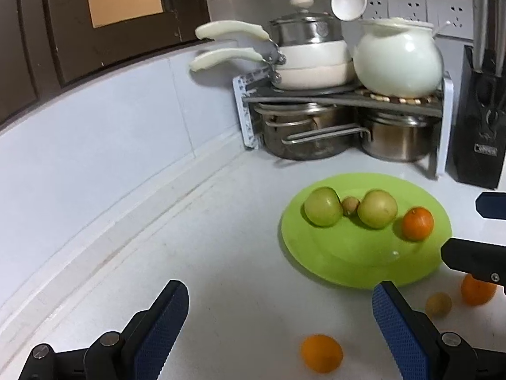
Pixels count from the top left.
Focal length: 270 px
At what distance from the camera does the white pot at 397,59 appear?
Around 0.326 m
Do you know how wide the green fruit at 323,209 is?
Around 0.046 m
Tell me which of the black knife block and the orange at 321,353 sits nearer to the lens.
The orange
